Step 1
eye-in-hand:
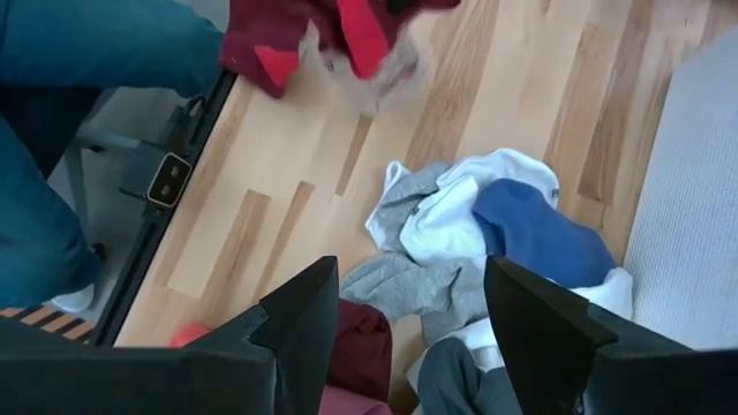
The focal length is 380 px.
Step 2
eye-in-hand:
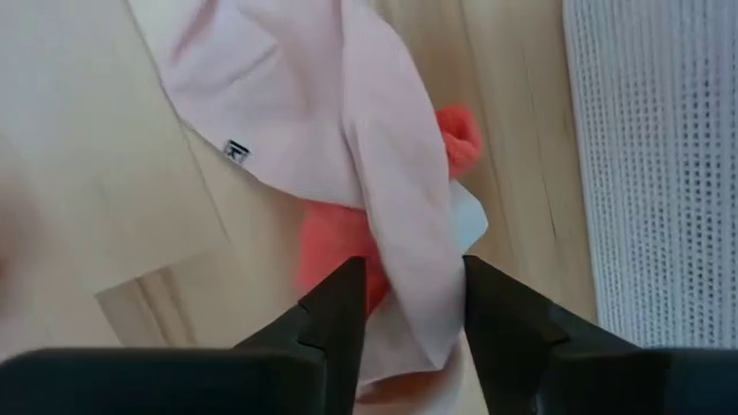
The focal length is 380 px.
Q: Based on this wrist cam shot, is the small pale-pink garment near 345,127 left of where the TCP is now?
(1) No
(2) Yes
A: 2
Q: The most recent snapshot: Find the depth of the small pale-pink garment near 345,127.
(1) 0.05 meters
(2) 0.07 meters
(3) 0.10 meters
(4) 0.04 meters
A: 3
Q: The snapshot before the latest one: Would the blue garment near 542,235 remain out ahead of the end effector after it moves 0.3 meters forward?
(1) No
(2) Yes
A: 1
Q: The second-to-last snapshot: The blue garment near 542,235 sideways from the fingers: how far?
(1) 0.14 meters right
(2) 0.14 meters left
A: 1
